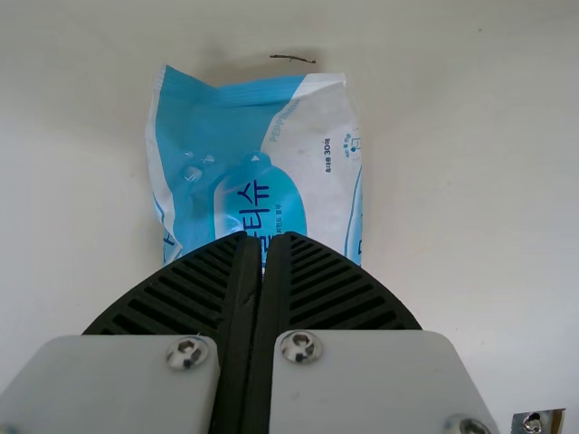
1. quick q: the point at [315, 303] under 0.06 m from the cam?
nope
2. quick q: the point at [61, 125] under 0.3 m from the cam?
yep
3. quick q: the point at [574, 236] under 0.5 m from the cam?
yep
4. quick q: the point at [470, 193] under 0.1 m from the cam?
nope
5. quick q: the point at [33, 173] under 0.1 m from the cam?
nope
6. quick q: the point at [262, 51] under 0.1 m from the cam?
nope
